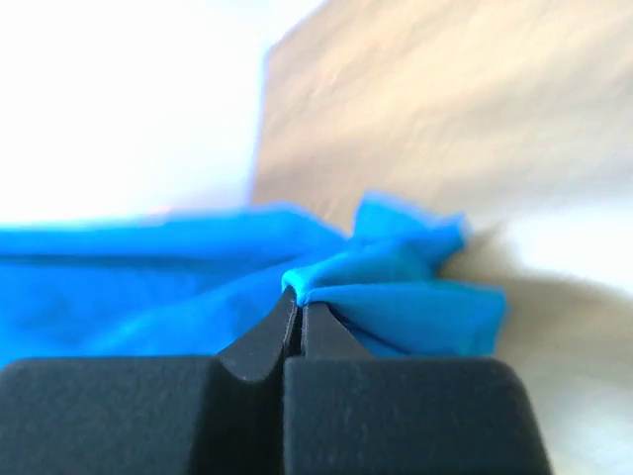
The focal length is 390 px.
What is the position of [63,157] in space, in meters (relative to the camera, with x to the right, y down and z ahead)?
(-0.383, -0.122, 0.575)

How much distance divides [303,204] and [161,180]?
28.5 cm

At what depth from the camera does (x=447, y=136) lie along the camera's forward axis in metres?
0.329

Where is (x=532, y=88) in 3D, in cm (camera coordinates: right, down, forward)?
(15.0, -10.6, 27.1)

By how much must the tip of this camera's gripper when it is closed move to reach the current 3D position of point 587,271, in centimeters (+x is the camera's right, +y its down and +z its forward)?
(16.8, 0.0, 8.2)

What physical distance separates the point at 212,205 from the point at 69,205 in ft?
0.721

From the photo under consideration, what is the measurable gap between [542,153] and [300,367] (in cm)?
28.2

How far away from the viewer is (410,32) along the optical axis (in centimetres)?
37.9

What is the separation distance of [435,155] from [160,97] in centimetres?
50.5

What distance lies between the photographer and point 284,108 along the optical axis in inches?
23.43

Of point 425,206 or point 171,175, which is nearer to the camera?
point 425,206

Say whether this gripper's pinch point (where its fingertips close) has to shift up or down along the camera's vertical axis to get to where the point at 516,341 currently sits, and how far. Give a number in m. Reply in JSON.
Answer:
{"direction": "down", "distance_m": 0.050}

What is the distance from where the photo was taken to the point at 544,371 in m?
0.245

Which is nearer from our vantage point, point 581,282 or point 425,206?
point 581,282

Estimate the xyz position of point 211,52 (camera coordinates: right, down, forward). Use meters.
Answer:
(-0.192, -0.331, 0.684)

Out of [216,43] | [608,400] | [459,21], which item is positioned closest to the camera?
[608,400]

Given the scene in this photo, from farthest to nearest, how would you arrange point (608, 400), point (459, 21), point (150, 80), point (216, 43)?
1. point (216, 43)
2. point (150, 80)
3. point (459, 21)
4. point (608, 400)

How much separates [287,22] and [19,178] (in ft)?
1.525

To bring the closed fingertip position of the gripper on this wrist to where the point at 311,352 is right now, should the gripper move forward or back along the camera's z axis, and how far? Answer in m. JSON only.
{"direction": "back", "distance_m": 0.069}

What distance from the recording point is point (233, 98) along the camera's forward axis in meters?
0.711

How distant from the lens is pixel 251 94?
72.9 centimetres

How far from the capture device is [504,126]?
0.286 meters

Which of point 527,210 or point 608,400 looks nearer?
point 608,400

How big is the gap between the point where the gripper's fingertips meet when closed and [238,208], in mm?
600

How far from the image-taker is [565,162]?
0.248m

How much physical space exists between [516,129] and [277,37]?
49.8 cm

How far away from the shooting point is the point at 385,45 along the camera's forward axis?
1.345 feet
